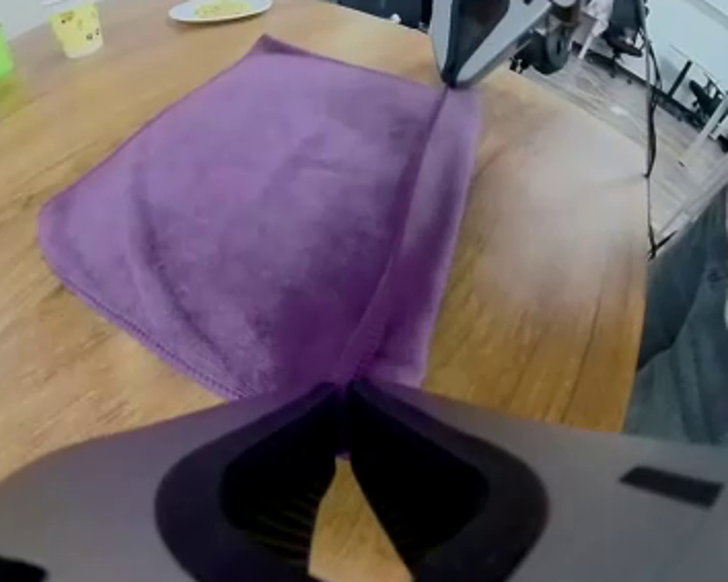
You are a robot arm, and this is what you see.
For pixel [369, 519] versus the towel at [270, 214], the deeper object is the towel at [270, 214].
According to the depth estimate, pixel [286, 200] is 6.6 inches from the camera.
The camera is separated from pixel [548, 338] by 6.0 inches.
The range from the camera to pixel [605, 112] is 79.9 inches.
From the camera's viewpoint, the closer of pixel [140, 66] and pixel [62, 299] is pixel [62, 299].
